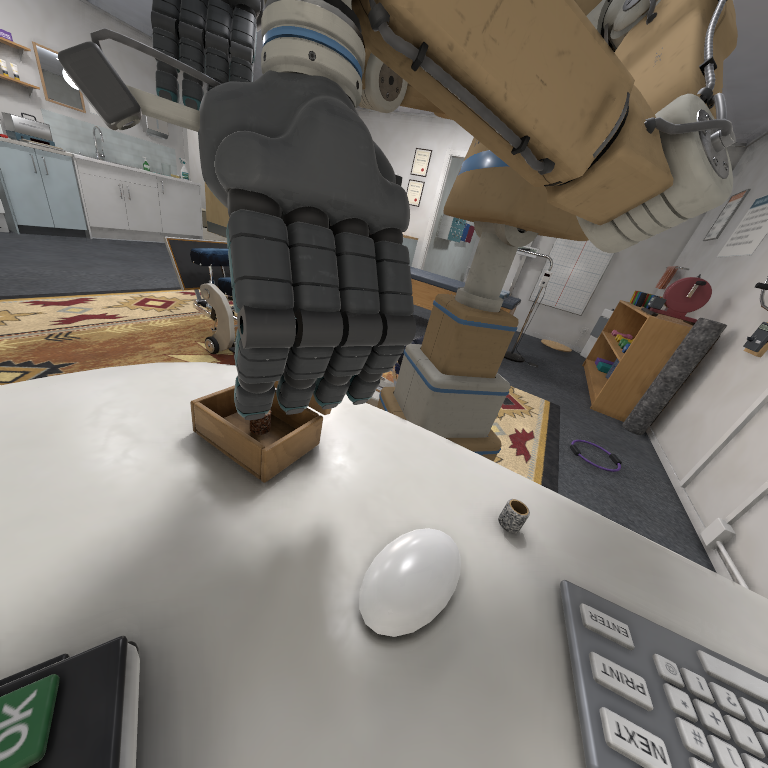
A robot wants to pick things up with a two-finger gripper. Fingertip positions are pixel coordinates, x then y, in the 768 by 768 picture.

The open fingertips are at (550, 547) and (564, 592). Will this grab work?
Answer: No

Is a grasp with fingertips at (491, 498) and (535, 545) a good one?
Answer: Yes

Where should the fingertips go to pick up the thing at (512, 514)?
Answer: [[490, 506], [531, 536]]

